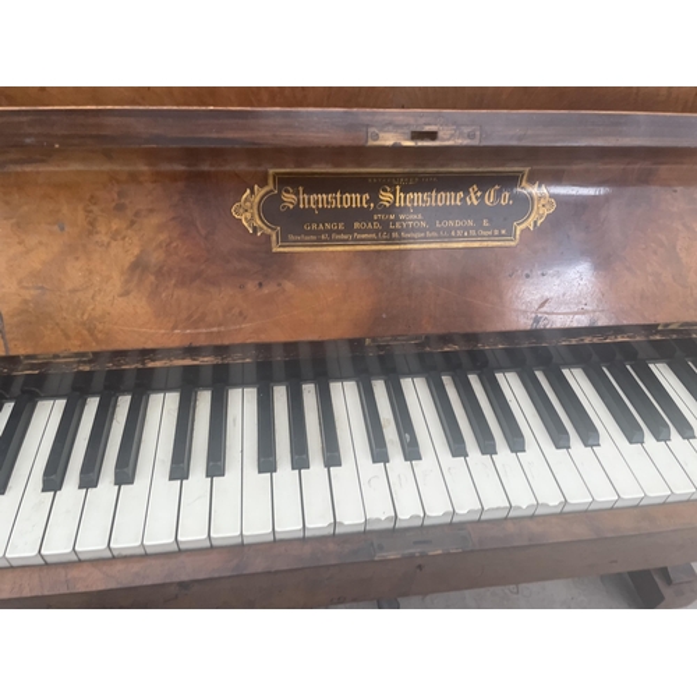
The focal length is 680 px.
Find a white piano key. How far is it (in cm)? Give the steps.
Pixel: (69, 498)
Edges: (55, 562), (91, 397)
Span in pixels = sqrt((91 - 55)**2 + (562 - 397)**2) = 169 px
Real span ~ 12.9 cm
Distance from the camera = focal length * real span / span in pixels = 680 * 12.9 / 169 = 51.9 cm
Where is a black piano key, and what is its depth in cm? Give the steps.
Pixel: (63, 442)
Edges: (49, 489), (78, 393)
Span in pixels = sqrt((78 - 49)**2 + (489 - 393)**2) = 100 px
Real span ~ 8.1 cm
Distance from the camera = focal length * real span / span in pixels = 680 * 8.1 / 100 = 55.1 cm
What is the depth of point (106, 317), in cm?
52.9
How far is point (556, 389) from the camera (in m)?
0.63
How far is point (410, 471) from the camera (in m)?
0.57
